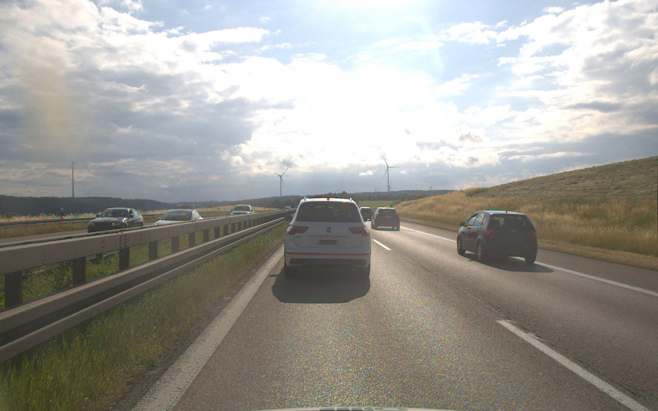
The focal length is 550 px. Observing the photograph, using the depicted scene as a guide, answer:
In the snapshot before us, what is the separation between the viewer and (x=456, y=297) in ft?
30.7

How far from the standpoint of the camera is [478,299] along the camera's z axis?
9.07 metres

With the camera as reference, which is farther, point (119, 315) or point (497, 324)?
point (497, 324)

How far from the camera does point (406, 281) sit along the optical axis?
11.3 m

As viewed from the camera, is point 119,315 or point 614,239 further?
point 614,239

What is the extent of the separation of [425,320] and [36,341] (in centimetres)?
487

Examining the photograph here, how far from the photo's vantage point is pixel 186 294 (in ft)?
24.9

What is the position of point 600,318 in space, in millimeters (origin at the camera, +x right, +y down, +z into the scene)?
(3761, 1562, 7825)

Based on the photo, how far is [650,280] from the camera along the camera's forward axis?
1241 cm

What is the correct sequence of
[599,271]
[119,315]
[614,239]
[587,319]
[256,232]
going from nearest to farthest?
[119,315], [587,319], [599,271], [256,232], [614,239]

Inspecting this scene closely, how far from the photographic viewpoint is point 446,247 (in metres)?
21.6

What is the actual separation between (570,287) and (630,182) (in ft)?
208

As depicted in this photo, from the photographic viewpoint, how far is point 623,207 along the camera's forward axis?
140 feet

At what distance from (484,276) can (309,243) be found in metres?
4.12

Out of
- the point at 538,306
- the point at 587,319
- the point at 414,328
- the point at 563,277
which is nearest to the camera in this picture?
the point at 414,328

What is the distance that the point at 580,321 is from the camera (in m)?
7.61

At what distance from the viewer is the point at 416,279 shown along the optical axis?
11572mm

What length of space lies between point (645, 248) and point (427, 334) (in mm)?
18037

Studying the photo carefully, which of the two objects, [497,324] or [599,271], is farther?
[599,271]

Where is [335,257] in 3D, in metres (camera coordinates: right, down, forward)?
(0.02, 1.00, 10.66)

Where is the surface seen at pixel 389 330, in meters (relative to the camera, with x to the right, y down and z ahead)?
(0.68, 1.51, 6.84)

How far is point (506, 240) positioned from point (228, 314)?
9.74 meters

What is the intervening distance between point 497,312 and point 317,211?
402cm
